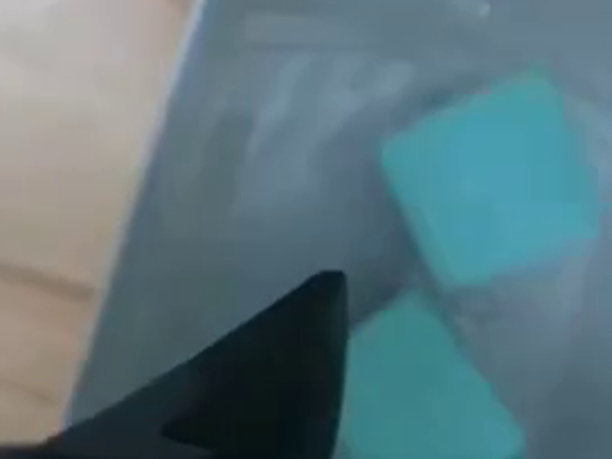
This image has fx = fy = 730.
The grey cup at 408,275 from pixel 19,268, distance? I can't find the grey cup in this picture.
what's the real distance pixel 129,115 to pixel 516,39 That's roughly 8.5 cm.
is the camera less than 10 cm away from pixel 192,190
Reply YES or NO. NO.
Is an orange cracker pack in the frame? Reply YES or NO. NO.
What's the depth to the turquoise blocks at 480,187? Roughly 13.4 cm.
